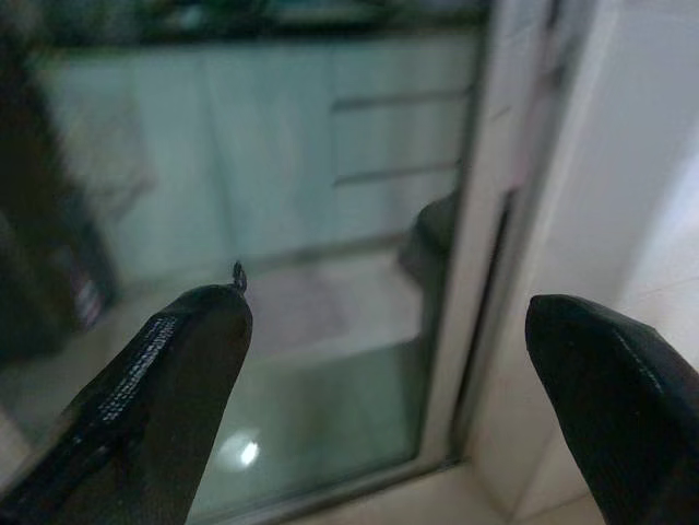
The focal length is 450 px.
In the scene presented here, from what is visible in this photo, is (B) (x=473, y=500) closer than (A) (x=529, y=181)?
No

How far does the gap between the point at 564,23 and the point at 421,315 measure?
478 mm

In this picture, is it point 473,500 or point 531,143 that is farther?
point 473,500

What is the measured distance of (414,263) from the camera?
0.716 m

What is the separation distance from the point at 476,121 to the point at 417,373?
0.501m

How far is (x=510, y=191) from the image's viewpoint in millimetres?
618

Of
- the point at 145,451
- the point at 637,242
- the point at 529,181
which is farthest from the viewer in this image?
the point at 529,181

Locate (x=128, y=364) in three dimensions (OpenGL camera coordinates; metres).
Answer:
(-0.034, -0.015, -0.066)

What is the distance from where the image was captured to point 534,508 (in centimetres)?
84.1

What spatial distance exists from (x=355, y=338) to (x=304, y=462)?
0.304 meters

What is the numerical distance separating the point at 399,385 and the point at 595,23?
0.657 metres

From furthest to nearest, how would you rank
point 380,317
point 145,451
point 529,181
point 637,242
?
1. point 380,317
2. point 529,181
3. point 637,242
4. point 145,451

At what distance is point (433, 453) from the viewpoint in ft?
3.150

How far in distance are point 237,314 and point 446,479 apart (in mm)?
918

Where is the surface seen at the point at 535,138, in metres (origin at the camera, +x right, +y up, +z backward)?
(0.237, 0.167, -0.577)

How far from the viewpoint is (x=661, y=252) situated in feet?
1.691

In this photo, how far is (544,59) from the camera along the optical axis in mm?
518

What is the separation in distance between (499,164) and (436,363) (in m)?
0.393

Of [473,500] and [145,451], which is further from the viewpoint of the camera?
[473,500]

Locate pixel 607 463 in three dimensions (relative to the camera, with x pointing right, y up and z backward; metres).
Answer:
(0.042, -0.033, -0.073)

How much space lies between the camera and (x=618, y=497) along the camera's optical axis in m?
0.070

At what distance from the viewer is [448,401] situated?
34.28 inches

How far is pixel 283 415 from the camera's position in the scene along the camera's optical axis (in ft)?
2.716
